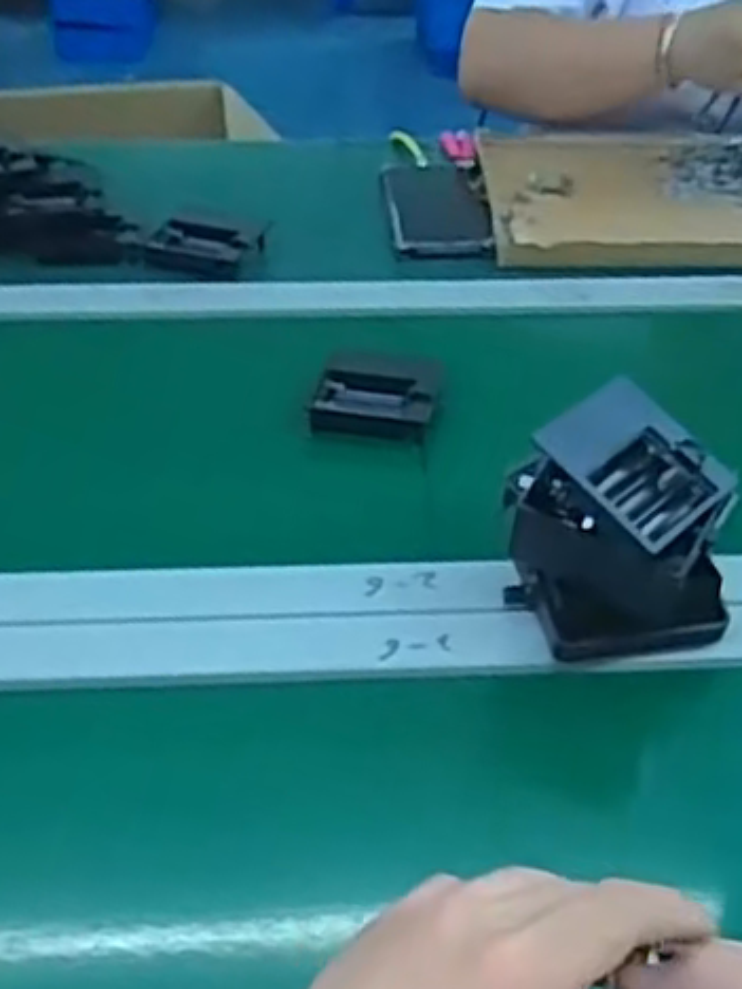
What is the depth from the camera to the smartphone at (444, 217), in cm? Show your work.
Opposite edges: (387, 211), (489, 211)
Physical size across the view ≈ 8.7 cm
Apparent size = 489 - 387 = 102 px
Focal length ≈ 1270 px
Distance from the camera = focal length * physical size / apparent size = 1270 * 8.7 / 102 = 108.3 cm
